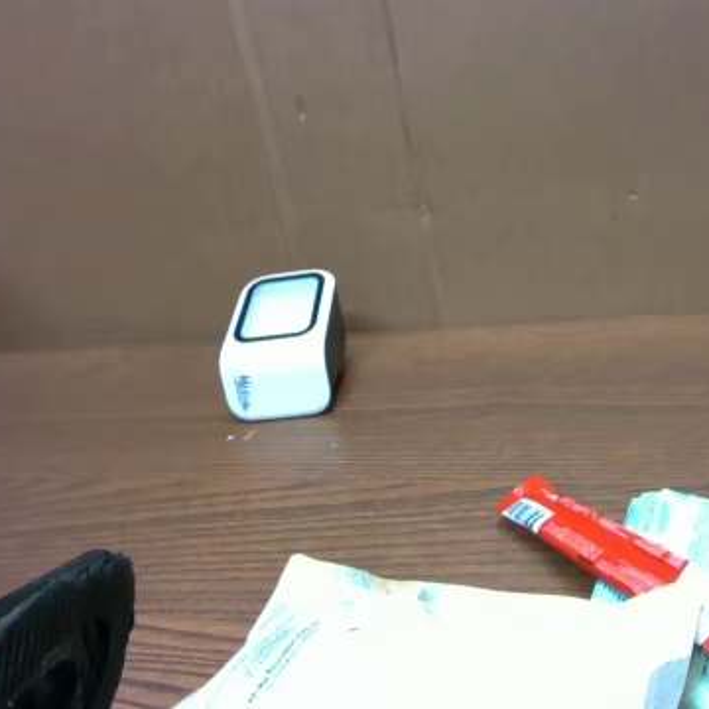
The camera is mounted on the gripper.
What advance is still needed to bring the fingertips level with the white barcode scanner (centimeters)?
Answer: 39.1 centimetres.
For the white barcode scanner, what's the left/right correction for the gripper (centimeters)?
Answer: Left 13.4 centimetres.
